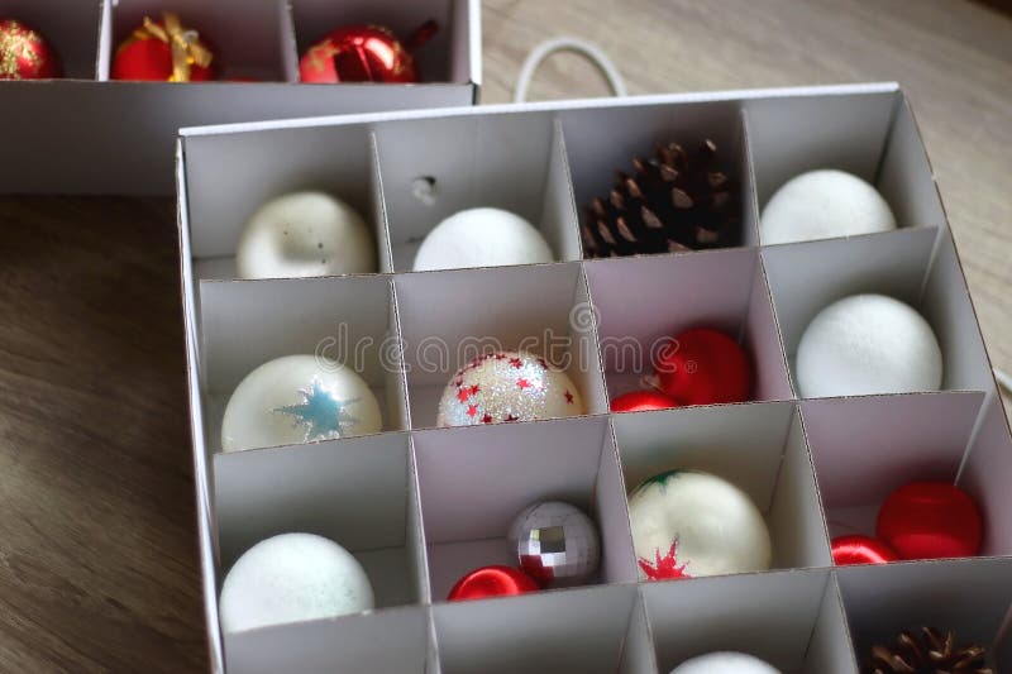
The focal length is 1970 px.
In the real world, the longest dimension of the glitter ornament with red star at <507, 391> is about 5.1 centimeters.
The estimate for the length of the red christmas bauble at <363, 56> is 6.1 centimeters.
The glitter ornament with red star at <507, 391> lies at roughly 75.8 centimeters from the camera.
